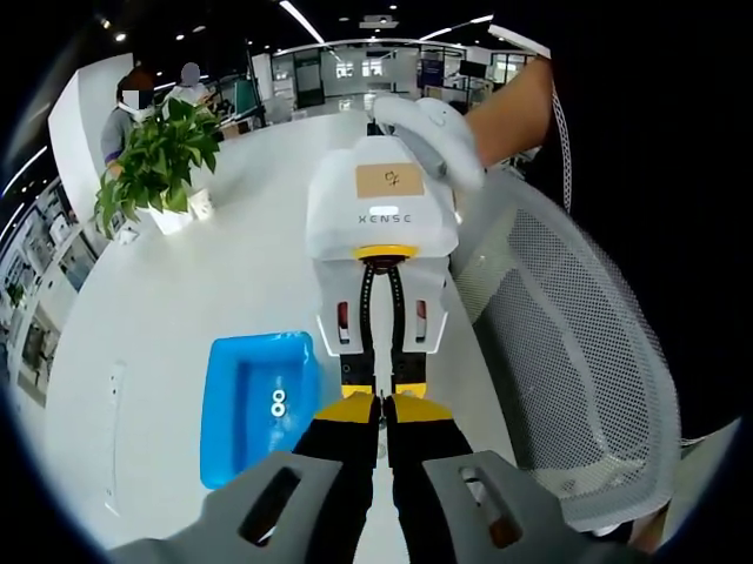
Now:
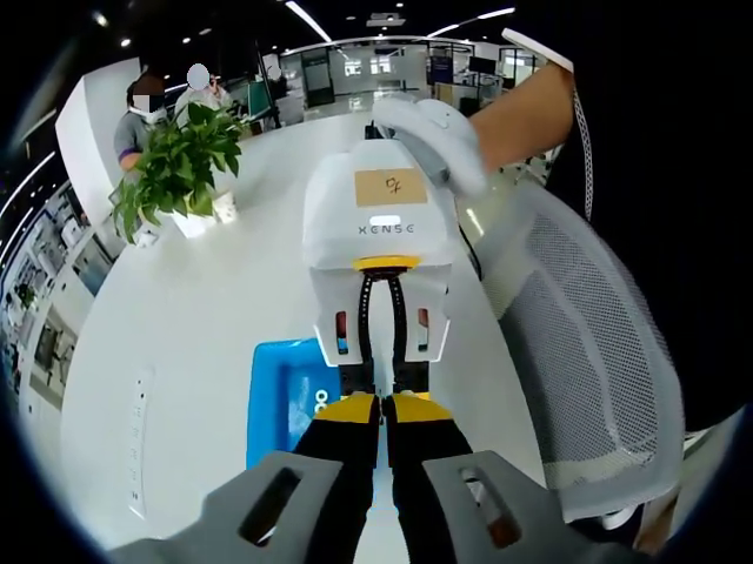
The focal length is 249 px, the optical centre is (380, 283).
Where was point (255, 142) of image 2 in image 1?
[241, 141]
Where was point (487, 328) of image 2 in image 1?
[462, 329]
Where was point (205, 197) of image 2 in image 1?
[180, 194]
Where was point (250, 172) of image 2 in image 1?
[231, 169]
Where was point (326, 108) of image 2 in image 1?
[315, 109]
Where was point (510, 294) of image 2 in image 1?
[485, 293]
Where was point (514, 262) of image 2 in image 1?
[491, 259]
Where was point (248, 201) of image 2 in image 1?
[226, 198]
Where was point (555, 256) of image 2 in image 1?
[534, 251]
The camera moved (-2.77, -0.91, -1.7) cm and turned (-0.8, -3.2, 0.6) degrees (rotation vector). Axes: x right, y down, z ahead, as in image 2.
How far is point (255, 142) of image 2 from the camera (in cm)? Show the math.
Same point in image 1: (241, 141)
Lens distortion: too large to triangulate
Depth: about 115.0 cm
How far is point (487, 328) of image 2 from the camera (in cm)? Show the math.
Same point in image 1: (462, 329)
Lens distortion: too large to triangulate
Depth: about 30.7 cm
